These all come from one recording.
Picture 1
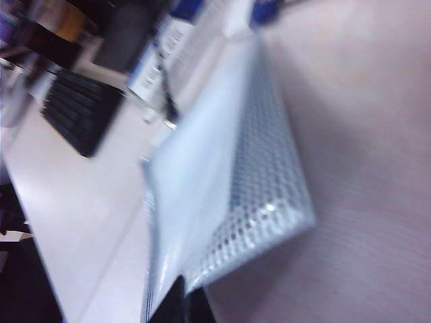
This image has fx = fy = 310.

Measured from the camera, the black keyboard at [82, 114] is 58.1 centimetres away.
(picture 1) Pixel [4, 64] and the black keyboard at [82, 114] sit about 73.8 centimetres from each other.
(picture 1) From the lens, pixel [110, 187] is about 47.8 centimetres away.
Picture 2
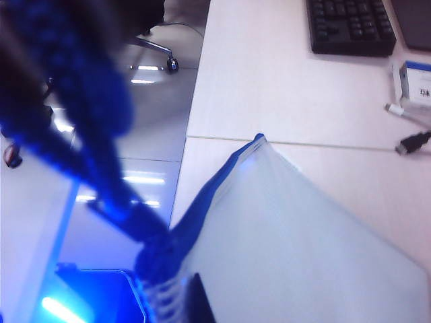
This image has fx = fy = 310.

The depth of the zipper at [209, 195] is 37.7 centimetres.
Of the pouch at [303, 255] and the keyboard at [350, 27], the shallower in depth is the pouch.
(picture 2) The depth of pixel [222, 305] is 31.1 centimetres.
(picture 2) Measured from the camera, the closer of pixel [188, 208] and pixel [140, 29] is pixel [188, 208].
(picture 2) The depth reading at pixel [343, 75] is 51.2 centimetres.
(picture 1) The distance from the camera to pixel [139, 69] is 50.6 centimetres.
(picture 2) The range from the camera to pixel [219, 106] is 47.4 centimetres.
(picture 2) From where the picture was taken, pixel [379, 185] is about 39.5 centimetres away.
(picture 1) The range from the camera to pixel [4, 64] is 107.1 centimetres.
